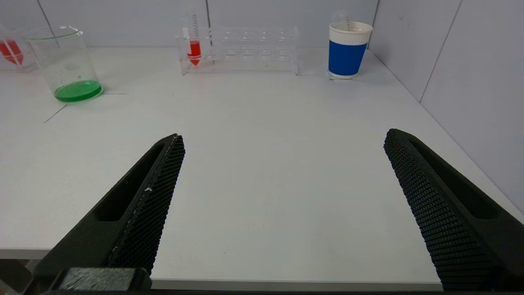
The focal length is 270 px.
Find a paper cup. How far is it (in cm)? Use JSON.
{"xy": [350, 33], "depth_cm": 45.9}
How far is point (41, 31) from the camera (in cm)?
43.4
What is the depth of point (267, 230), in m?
0.247
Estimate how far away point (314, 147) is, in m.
0.348
